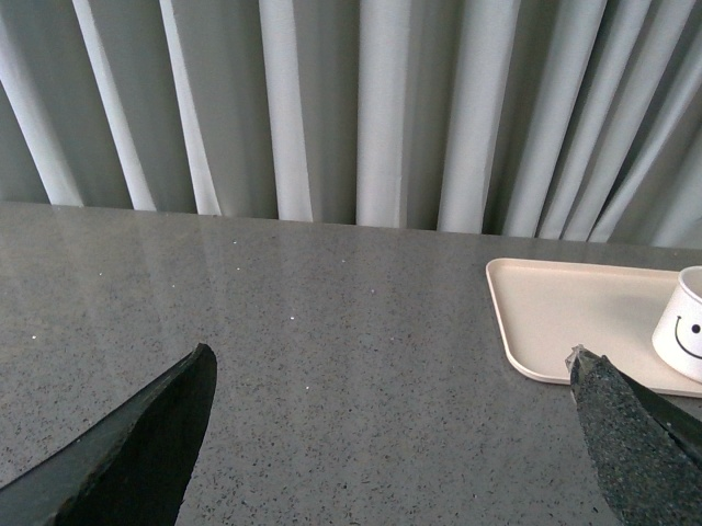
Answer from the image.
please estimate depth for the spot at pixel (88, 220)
70.6 cm.
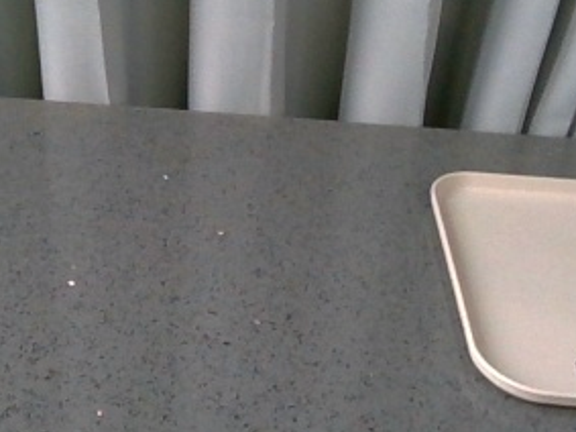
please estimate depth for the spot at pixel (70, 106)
68.7 cm.
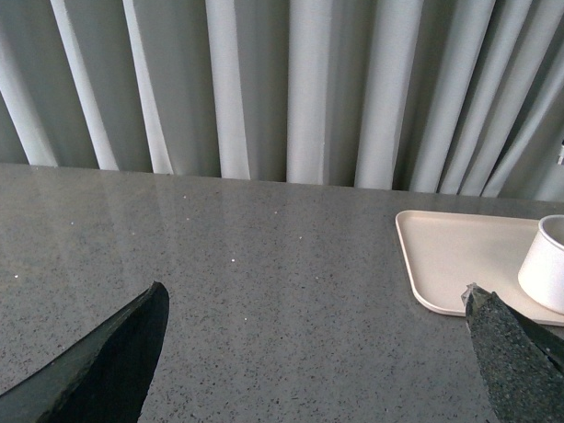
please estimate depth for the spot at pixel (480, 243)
54.0 cm.
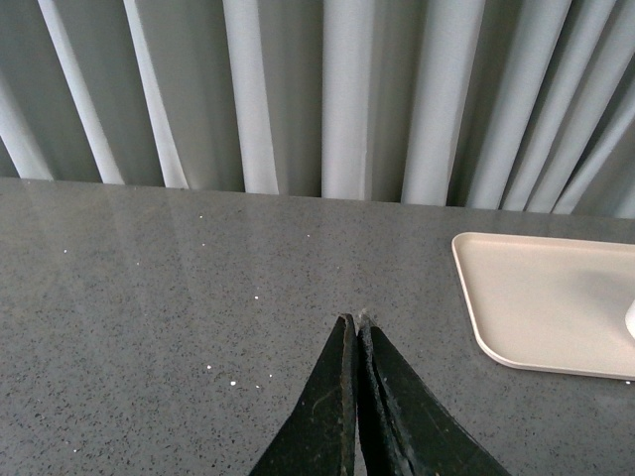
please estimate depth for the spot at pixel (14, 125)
63.2 cm.
